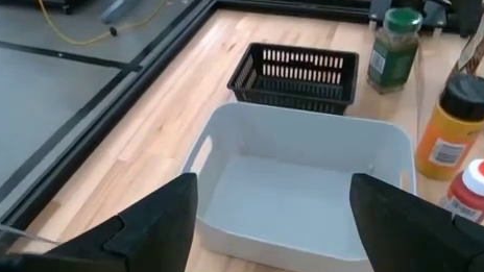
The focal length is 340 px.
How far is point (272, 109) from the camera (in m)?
0.349
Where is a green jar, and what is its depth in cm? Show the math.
Position in the image: (394, 46)
Edges: (385, 91), (403, 7)
Size in the image = sqrt((403 - 385)^2 + (91 - 7)^2) = 86 px
True size: about 11.2 cm
Depth = focal length * true size / size in the image = 340 * 11.2 / 86 = 44.3 cm
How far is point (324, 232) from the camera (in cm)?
33.4
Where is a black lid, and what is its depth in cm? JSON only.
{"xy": [470, 96], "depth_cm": 29.8}
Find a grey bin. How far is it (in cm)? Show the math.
Position in the image: (295, 203)
Edges: (276, 266), (316, 113)
Size in the image = sqrt((316 - 276)^2 + (266 - 113)^2) = 158 px
True size: about 15.2 cm
Depth = focal length * true size / size in the image = 340 * 15.2 / 158 = 32.7 cm
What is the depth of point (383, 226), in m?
0.086
